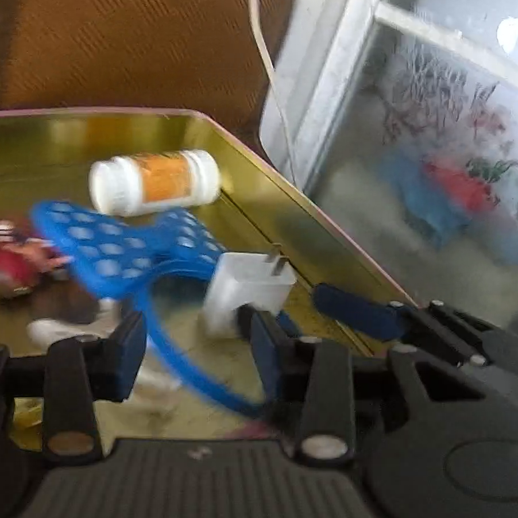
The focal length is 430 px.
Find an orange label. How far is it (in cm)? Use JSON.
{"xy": [166, 176], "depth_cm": 37.4}
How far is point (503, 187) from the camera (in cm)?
39.6
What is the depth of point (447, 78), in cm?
42.4
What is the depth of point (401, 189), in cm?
50.7
